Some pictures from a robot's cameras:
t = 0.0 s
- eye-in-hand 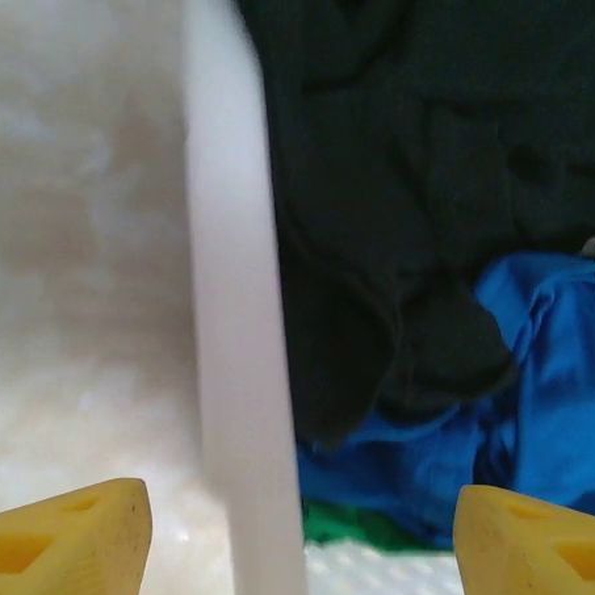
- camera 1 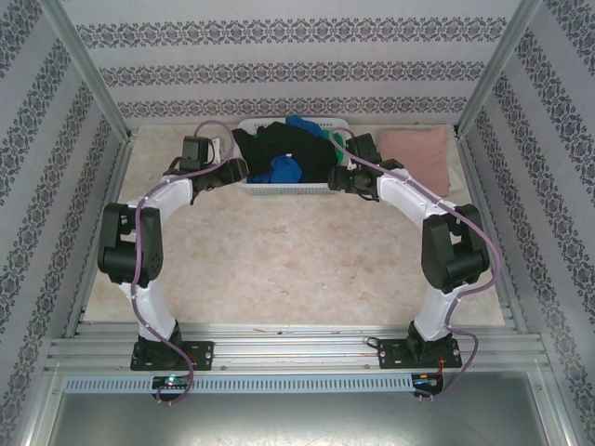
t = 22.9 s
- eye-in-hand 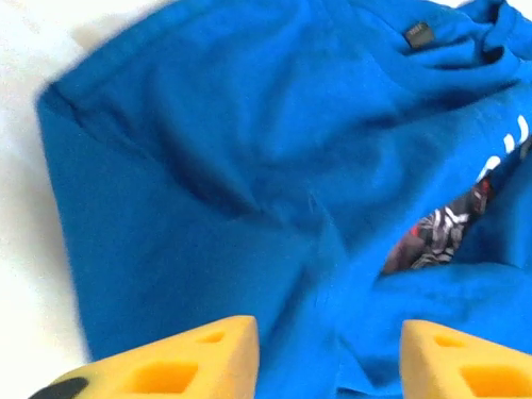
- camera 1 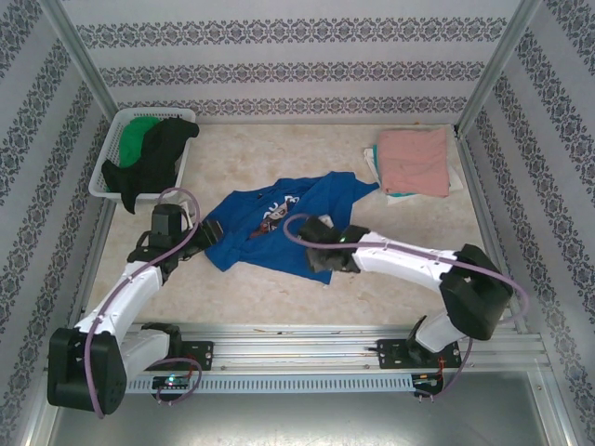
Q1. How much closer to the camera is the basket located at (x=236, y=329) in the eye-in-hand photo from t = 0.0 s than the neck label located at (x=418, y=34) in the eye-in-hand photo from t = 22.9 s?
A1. 16.7 centimetres

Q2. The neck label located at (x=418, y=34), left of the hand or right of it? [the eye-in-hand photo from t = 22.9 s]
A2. right

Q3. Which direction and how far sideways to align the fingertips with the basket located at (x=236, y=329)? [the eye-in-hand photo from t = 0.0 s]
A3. left by 1.3 centimetres

